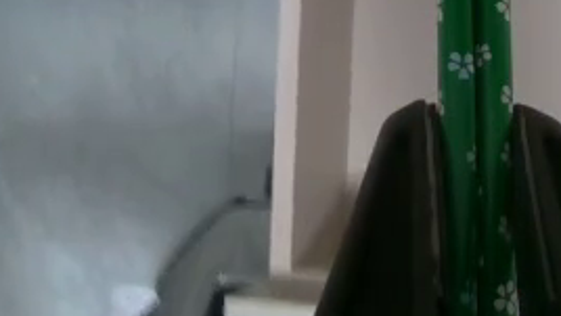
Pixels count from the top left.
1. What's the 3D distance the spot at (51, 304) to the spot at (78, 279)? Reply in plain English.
The straight-line distance between the spot at (51, 304) and the spot at (78, 279) is 0.08 m.
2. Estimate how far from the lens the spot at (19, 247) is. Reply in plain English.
The spot at (19, 247) lies at roughly 1.33 m from the camera.
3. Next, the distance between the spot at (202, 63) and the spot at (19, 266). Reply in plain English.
Between the spot at (202, 63) and the spot at (19, 266), the distance is 0.52 m.
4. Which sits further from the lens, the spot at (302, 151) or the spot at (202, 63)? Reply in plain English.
Comparing how far the spot at (202, 63) and the spot at (302, 151) are from the camera, the farther is the spot at (202, 63).
